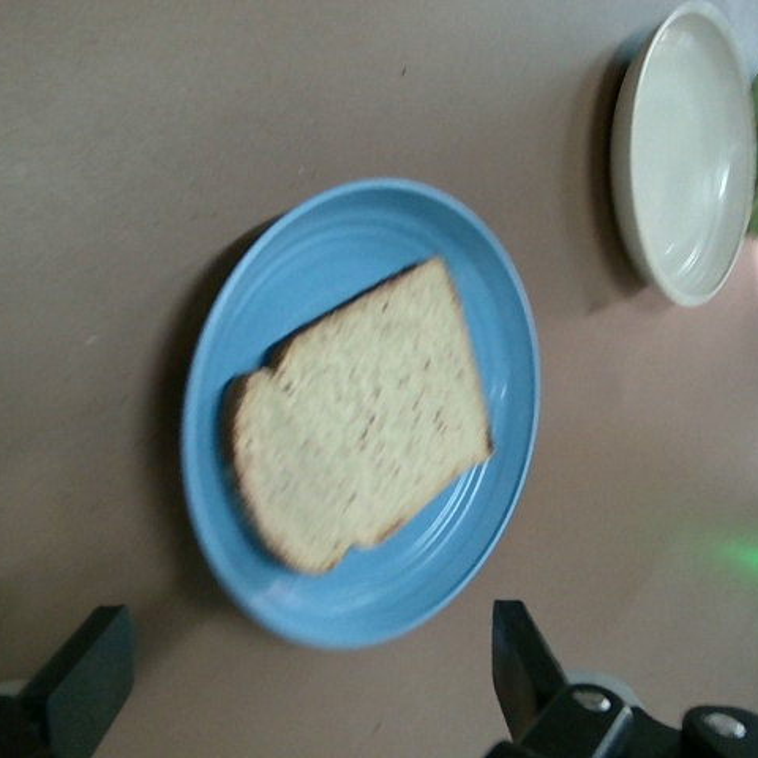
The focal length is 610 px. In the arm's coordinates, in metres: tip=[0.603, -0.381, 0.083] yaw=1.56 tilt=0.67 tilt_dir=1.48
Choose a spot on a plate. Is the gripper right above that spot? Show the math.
Plate: at (318, 255)
Where the gripper would land: (206, 542)
Offset right in the picture ≈ 0.066 m
Offset up in the picture ≈ 0.104 m
Picture right, in the arm's axes = (cos(yaw), sin(yaw)) = (cos(1.56), sin(1.56)) = (0.011, 1.000)
Picture up, in the arm's axes = (-sin(yaw), cos(yaw)) = (-1.000, 0.011)
Move = offset right × picture right + offset up × picture up = 0.066 × (0.011, 1.000) + 0.104 × (-1.000, 0.011) = (-0.103, 0.067) m
Goal = tip + move = (0.603, -0.381) + (-0.103, 0.067) = (0.500, -0.314) m
Length of the move = √((-0.103)² + 0.067²) = 0.123 m
Lined up (within 0.02 m)? 0.123 ≥ 0.02, so no
